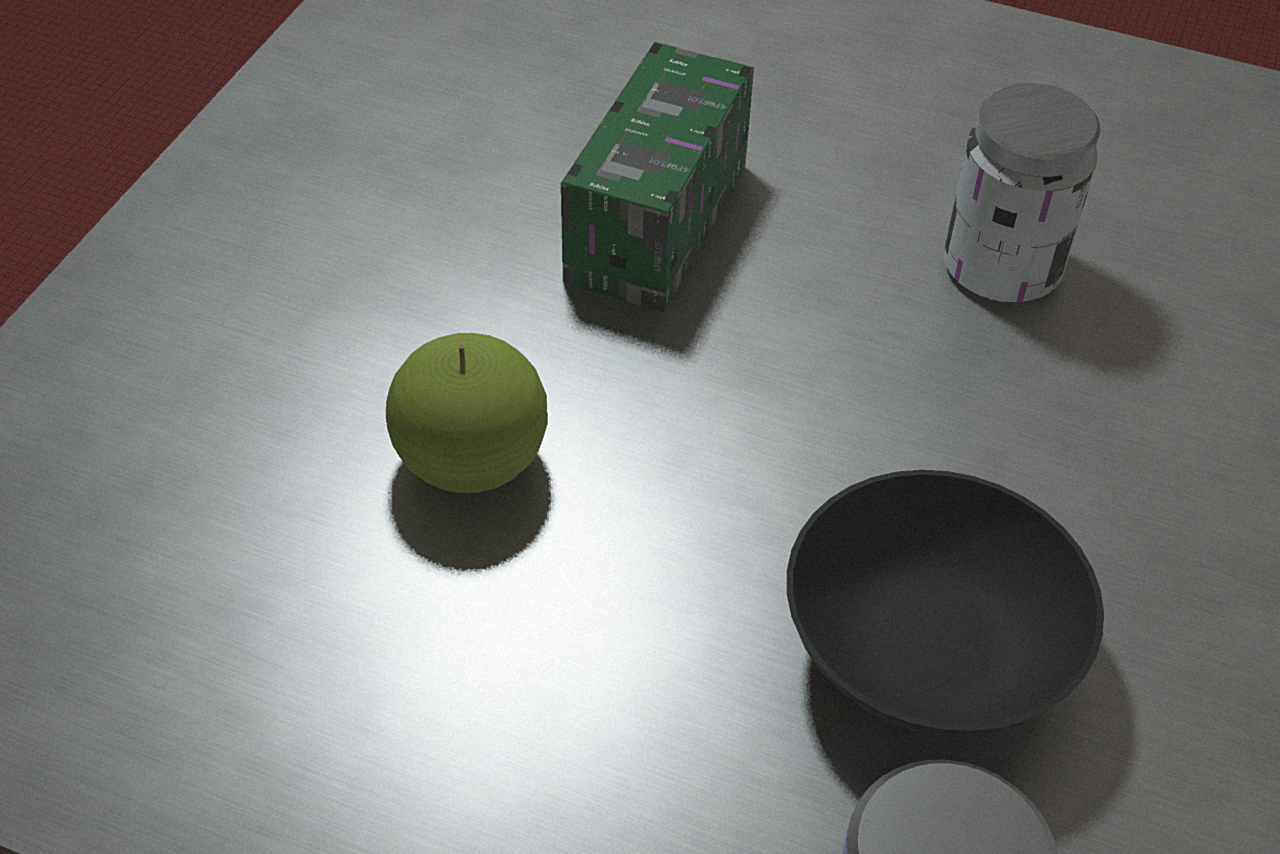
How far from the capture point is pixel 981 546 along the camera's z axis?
77.7 cm

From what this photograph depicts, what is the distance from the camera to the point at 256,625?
75.9 cm

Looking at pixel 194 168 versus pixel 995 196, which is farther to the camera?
pixel 194 168

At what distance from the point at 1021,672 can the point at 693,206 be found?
30.8 centimetres

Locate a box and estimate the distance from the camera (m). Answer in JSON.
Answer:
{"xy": [655, 176], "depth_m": 0.859}

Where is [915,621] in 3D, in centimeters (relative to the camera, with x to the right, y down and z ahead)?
(12.8, 9.0, 76.3)

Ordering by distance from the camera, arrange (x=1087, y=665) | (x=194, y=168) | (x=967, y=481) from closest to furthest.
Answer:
(x=1087, y=665)
(x=967, y=481)
(x=194, y=168)

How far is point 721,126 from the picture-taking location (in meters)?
0.89

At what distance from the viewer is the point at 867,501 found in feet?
2.53

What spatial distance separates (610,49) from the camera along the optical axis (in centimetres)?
105.2

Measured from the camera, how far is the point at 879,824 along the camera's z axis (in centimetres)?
66.1

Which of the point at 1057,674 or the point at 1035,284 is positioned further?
the point at 1035,284

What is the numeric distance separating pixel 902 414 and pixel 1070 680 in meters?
0.19

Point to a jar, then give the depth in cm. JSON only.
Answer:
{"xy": [1021, 192], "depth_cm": 84.2}

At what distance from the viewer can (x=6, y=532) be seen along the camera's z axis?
2.595 ft

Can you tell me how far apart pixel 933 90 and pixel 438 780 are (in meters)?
0.56

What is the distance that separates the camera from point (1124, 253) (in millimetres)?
936

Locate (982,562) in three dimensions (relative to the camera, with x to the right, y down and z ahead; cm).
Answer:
(16.2, 6.4, 77.7)

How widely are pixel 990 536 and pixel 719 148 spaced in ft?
0.89
